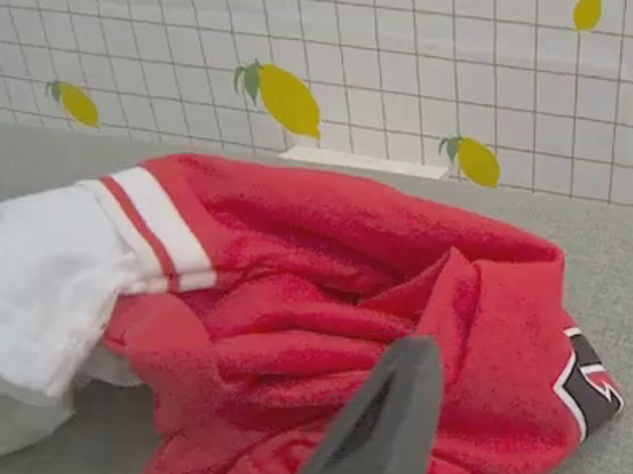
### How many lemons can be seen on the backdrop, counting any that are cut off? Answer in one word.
Four

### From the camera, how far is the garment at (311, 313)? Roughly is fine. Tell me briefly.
Maybe 242 millimetres.

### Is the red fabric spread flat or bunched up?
Bunched up

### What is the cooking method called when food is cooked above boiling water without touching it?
Steaming

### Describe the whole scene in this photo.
Red and white fabric with striped trim and a dark patch at one side lies on a grey surface. Behind it is a pale backdrop with a grid pattern and yellow lemons. A grey gripper finger reaches in from the bottom of the view.

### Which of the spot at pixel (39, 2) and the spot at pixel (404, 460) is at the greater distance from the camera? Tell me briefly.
Looks like the spot at pixel (39, 2).

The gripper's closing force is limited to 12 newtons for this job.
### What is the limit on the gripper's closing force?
The gripper's closing force is limited to 12 newtons.

